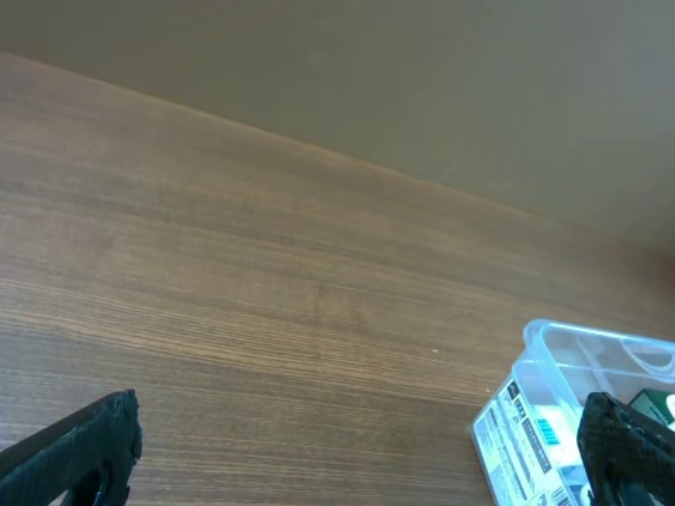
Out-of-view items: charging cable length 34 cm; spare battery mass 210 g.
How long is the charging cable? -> The charging cable is 34 cm long.
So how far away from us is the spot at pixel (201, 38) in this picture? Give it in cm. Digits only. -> 52.7
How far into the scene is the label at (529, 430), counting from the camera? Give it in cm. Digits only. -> 25.7
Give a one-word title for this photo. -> Tabletop
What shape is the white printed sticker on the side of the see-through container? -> It looks rectangular.
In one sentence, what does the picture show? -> My two dark gripper fingers are over a brown wood-grain surface, with a clear plastic container bearing a printed label at the lower right.
